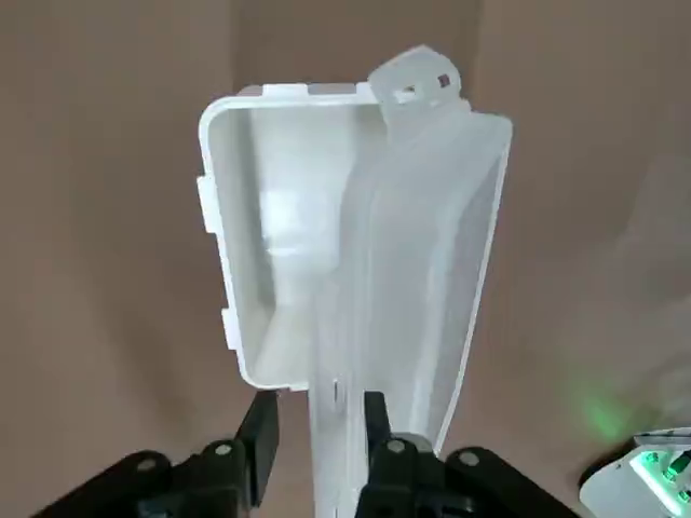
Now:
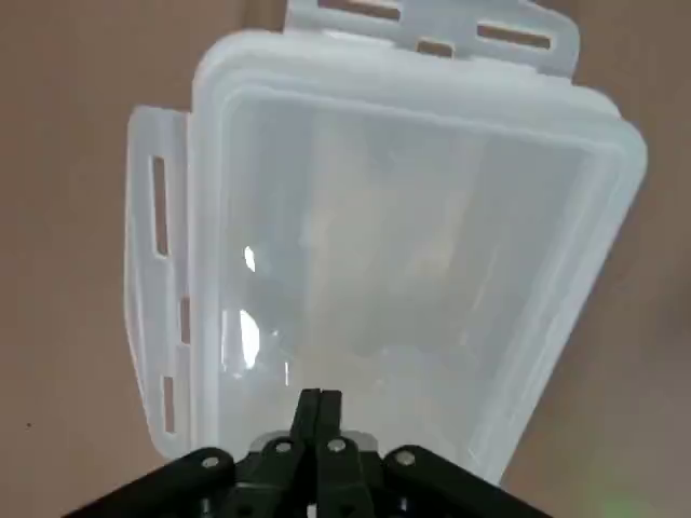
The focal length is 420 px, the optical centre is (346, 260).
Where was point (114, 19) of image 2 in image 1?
[111, 82]
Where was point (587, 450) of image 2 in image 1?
[535, 342]
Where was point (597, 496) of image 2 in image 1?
[552, 377]
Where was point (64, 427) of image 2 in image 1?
[127, 395]
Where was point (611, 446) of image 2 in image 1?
[553, 335]
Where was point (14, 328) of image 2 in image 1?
[76, 323]
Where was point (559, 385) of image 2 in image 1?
[501, 294]
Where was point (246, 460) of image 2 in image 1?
on the gripper
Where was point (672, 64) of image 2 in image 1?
[523, 40]
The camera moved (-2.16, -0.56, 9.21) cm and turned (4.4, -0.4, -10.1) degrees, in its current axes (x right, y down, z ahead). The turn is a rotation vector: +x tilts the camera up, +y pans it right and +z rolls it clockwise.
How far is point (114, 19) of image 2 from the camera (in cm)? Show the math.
Match in image 1: (111, 82)
Lens distortion: small
Without the rotation = (111, 82) rotated by (-4.4, 0.4, 10.1) degrees = (153, 83)
Parallax in y = 83 − 19 = 64 px
Pixels from centre = 83 − 260 = -177 px
Depth = (focal length × move down − pixels from centre × move ahead) / parallax = (420 × (-0.56) − (-177) × 9.21) / 64 = (-235.2 − (-1630.17)) / 64 = 1394.97 / 64 = 21.8 cm
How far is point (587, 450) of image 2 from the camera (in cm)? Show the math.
Match in image 1: (535, 342)
Lens distortion: small
Without the rotation = (535, 342) rotated by (-4.4, 0.4, 10.1) degrees = (522, 409)
Parallax in x = 522 − 587 = -65 px
Pixels from centre = 522 − 346 = 176 px
Depth = (focal length × move right − pixels from centre × move ahead) / parallax = (420 × (-2.16) − 176 × 9.21) / (-65) = (-907.2 − 1620.96) / (-65) = -2528.16 / (-65) = 38.9 cm
